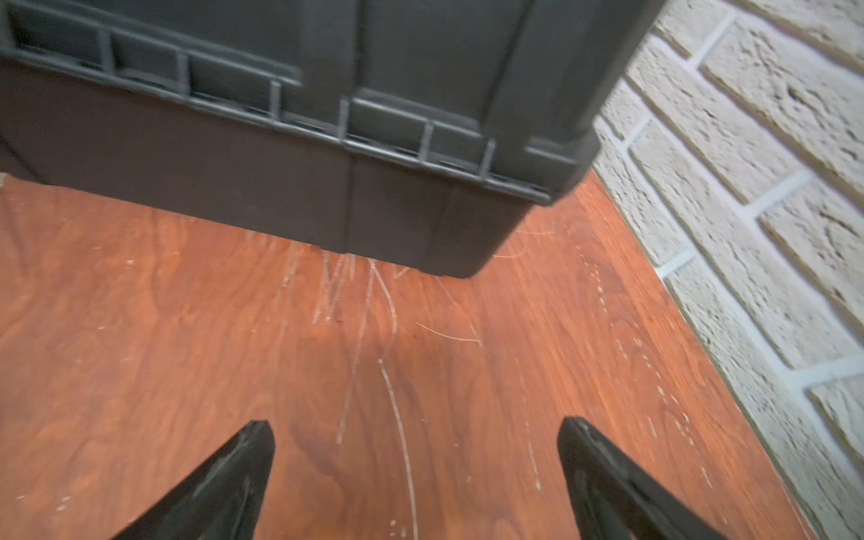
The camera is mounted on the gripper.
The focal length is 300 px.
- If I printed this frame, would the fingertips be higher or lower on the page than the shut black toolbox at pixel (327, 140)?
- Lower
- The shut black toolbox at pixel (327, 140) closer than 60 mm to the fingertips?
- No
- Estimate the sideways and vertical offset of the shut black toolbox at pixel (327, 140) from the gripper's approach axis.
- Left 39 mm, then up 76 mm
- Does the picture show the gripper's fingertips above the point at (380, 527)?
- Yes
